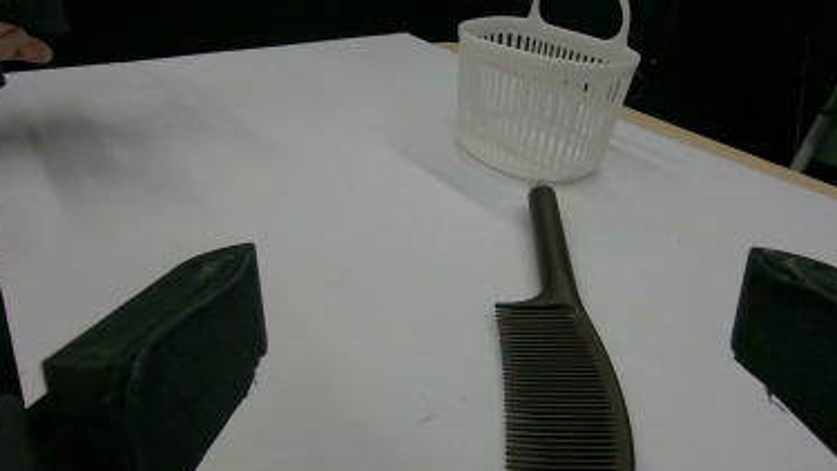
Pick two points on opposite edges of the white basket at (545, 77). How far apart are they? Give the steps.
Physical size: about 12.4 cm
Edge pixels: (460, 73), (632, 73)
Size in pixels = 632 - 460 = 172 px
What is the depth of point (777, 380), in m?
0.079
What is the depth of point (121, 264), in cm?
26.1
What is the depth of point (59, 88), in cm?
44.7
